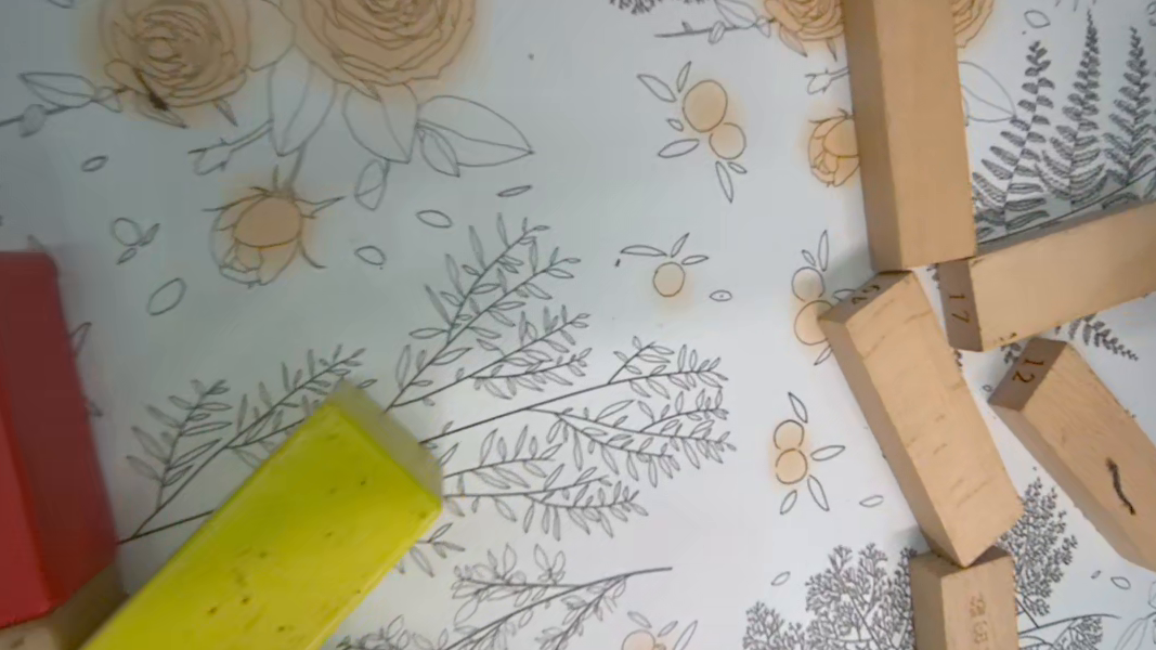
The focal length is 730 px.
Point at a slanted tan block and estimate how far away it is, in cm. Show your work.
Pixel: (888, 346)
Edge pixels: (863, 287), (985, 549)
Size in pixels = sqrt((985 - 863)^2 + (549 - 287)^2) = 289 px
Physical size ≈ 7.7 cm
Distance from the camera = focal length * physical size / size in pixels = 730 * 7.7 / 289 = 19.4 cm
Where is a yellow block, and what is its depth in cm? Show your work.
Pixel: (252, 594)
Edge pixels: (206, 524), (326, 637)
Size in pixels = sqrt((326 - 206)^2 + (637 - 524)^2) = 165 px
Physical size ≈ 2.9 cm
Distance from the camera = focal length * physical size / size in pixels = 730 * 2.9 / 165 = 12.8 cm
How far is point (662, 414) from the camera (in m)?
0.185
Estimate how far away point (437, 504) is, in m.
0.140
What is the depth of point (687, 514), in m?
0.188
